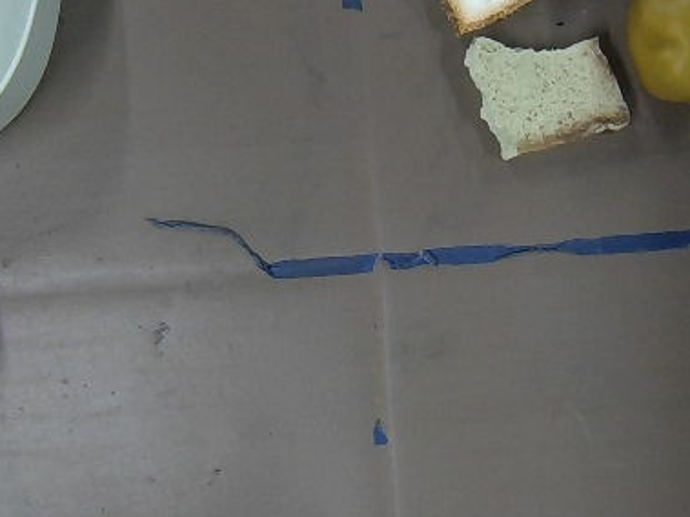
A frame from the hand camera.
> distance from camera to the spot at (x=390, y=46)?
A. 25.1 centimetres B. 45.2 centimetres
B. 45.2 centimetres
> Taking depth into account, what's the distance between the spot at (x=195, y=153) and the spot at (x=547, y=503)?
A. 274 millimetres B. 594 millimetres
A. 274 millimetres
